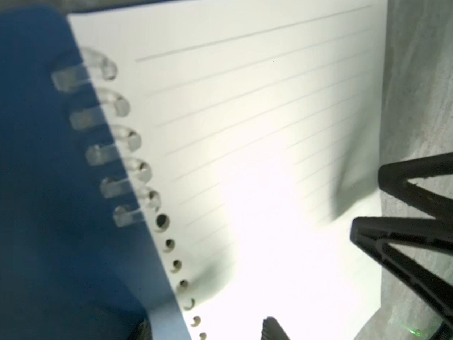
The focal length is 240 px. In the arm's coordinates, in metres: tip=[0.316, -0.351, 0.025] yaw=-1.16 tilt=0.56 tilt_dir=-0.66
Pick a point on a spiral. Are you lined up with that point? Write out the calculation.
Spiral: pixel (104, 117)
Spot straight below the gripper: (191, 303)
Error right in the image ≈ -0.029 m
Error up in the image ≈ 0.074 m
Image right, in the arm's axes = (cos(yaw), sin(yaw)) = (cos(-1.16), sin(-1.16)) = (0.399, -0.917)
Image up, in the arm's axes = (-sin(yaw), cos(yaw)) = (0.917, 0.399)
Move = error right · image right + error up · image up = -0.029 · (0.399, -0.917) + 0.074 · (0.917, 0.399) = (0.056, 0.056) m
Target = tip + move = (0.316, -0.351) + (0.056, 0.056) = (0.372, -0.295) m
Distance to move = √(0.056² + 0.056²) = 0.079 m
Lined up (within 0.02 m)? 0.079 ≥ 0.02, so no
